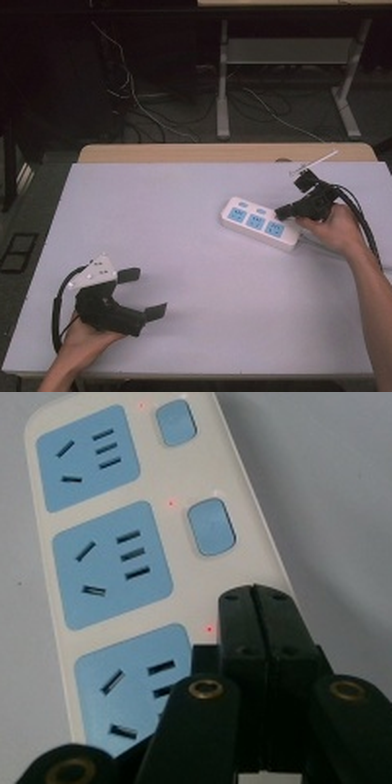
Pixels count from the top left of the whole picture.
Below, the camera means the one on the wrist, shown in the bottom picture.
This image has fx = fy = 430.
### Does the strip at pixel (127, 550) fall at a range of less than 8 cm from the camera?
No.

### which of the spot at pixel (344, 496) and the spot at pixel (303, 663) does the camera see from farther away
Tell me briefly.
Looks like the spot at pixel (344, 496).

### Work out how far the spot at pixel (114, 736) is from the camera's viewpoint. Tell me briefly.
Depth: 11 cm.

